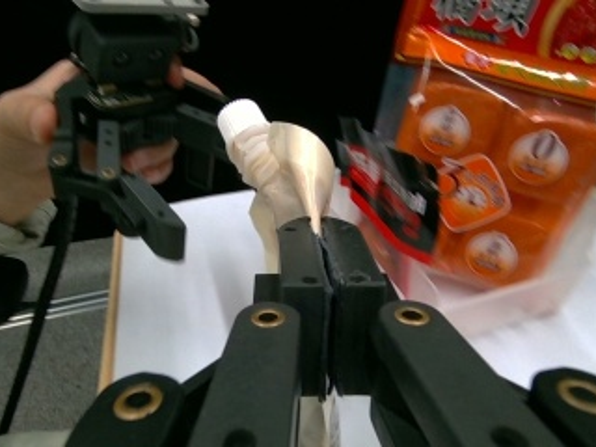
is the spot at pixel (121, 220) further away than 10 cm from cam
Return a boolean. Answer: true
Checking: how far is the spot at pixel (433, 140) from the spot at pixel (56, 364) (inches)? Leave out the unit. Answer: 48
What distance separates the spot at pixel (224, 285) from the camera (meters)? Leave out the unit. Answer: 0.36
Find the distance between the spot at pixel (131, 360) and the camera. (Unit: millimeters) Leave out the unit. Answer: 298
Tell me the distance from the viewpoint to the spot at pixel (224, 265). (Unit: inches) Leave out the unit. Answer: 15
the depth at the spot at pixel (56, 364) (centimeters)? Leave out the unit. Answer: 112
